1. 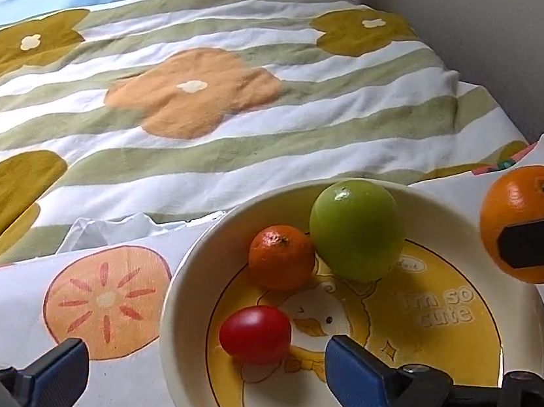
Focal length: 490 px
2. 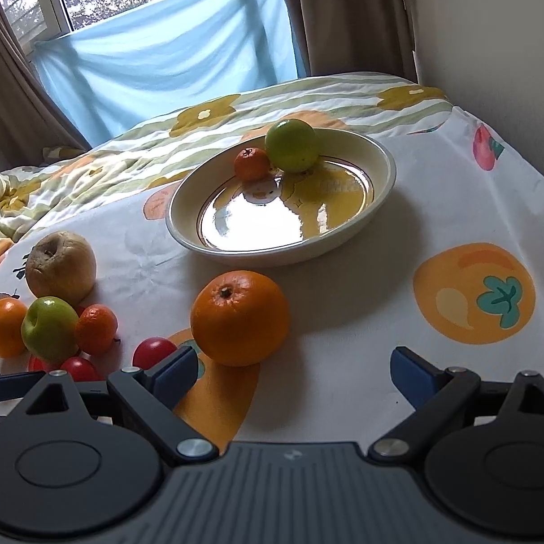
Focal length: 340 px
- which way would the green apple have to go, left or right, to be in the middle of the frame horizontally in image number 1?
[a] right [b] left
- b
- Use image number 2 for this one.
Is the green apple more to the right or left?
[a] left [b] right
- a
